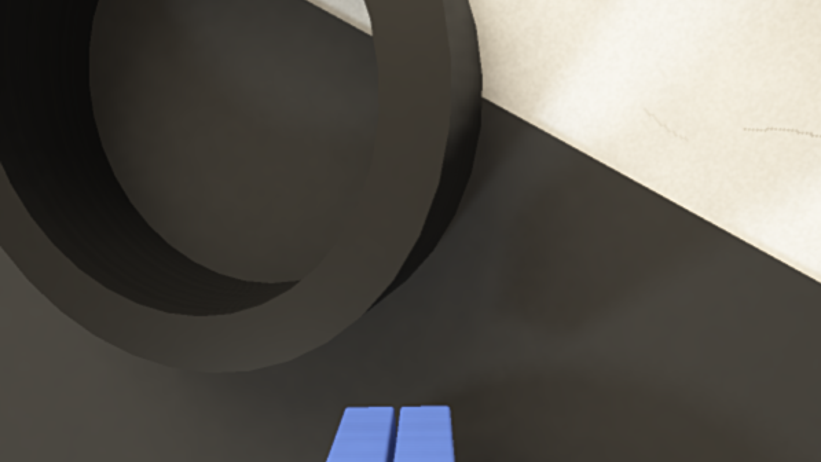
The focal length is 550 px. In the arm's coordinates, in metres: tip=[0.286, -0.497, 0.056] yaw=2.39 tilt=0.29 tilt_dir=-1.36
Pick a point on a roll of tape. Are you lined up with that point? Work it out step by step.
Roll of tape: at (156, 282)
Spot straight below the gripper: (432, 393)
Offset right in the image ~ -0.053 m
Offset up in the image ~ 0.026 m
Image right, in the arm's axes = (cos(yaw), sin(yaw)) = (cos(2.39), sin(2.39)) = (-0.731, 0.683)
Image up, in the arm's axes = (-sin(yaw), cos(yaw)) = (-0.683, -0.731)
Move = offset right * image right + offset up * image up = -0.053 * (-0.731, 0.683) + 0.026 * (-0.683, -0.731) = (0.021, -0.055) m
Target = tip + move = (0.286, -0.497) + (0.021, -0.055) = (0.307, -0.552) m
Distance to move = sqrt(0.021**2 + (-0.055)**2) = 0.059 m
Lined up (within 0.02 m)? 0.059 >= 0.02, so no
